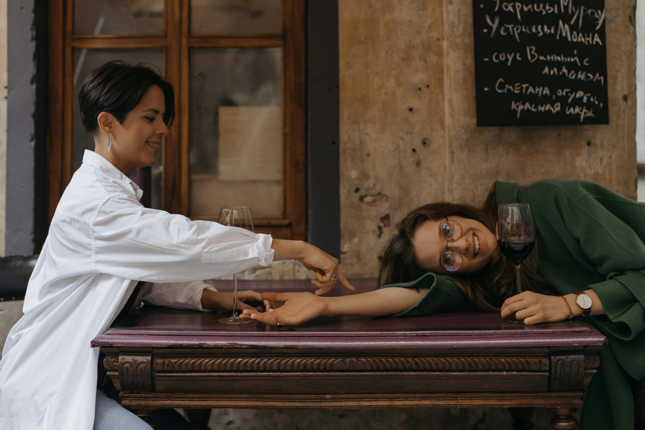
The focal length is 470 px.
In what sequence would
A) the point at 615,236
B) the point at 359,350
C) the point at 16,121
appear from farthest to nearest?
the point at 16,121, the point at 615,236, the point at 359,350

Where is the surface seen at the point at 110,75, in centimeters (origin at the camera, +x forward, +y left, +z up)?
(148, 68, 45)

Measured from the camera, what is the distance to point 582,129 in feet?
7.85

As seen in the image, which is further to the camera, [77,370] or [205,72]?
[205,72]

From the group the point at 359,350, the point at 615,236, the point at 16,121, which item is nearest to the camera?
the point at 359,350

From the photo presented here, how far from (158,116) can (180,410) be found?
164 centimetres

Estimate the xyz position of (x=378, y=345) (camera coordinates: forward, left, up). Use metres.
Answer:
(1.15, -0.14, -0.32)

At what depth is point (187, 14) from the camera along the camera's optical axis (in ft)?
8.06

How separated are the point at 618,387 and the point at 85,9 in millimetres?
2881

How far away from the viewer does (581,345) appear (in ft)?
3.80

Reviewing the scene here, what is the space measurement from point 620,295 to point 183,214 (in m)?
1.98

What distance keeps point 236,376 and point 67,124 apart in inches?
75.5

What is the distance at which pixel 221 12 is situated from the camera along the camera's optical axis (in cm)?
248

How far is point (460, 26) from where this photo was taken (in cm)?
235

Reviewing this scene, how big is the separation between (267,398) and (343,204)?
1.34 m

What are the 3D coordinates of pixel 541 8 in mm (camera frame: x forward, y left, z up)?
(2310, -1079, 1017)

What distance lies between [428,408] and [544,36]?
74.3 inches

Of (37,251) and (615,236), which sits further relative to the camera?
(37,251)

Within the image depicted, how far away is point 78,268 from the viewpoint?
128cm

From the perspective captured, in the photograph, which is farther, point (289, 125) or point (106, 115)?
point (289, 125)

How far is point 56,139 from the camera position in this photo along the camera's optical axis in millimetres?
2441

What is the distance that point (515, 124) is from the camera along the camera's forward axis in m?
2.32

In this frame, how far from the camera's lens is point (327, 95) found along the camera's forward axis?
238 cm
